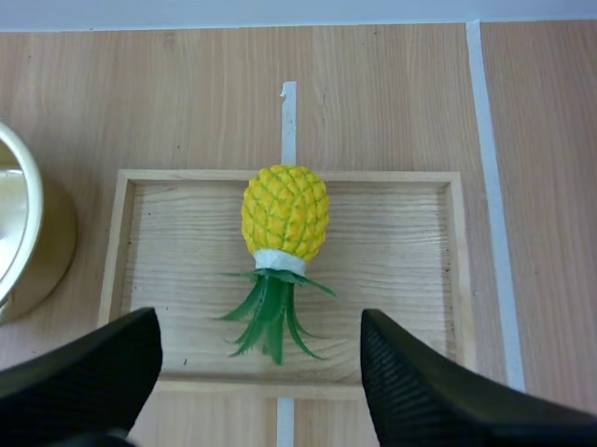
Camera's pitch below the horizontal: 77 degrees
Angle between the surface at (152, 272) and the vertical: 90 degrees
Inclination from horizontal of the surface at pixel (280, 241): 23 degrees
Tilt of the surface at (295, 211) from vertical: 70 degrees
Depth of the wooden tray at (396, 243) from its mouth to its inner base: 15 millimetres
